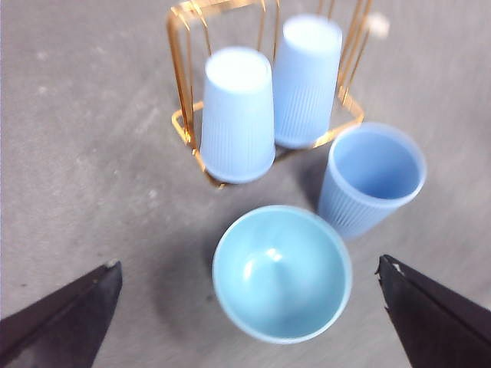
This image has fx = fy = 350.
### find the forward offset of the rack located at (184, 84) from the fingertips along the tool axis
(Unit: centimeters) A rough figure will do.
26 centimeters

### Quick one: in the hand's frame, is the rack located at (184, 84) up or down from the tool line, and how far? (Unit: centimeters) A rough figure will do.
up 4 centimeters

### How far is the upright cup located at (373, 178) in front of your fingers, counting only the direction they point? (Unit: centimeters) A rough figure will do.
24 centimeters

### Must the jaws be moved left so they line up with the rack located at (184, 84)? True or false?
true

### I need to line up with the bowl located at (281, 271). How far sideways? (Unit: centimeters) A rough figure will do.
right 3 centimeters

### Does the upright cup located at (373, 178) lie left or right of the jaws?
right

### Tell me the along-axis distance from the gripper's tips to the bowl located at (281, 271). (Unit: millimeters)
195 millimeters

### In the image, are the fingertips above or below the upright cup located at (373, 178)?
below

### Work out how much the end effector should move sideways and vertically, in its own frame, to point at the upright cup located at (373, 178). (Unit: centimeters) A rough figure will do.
right 13 centimeters / down 5 centimeters

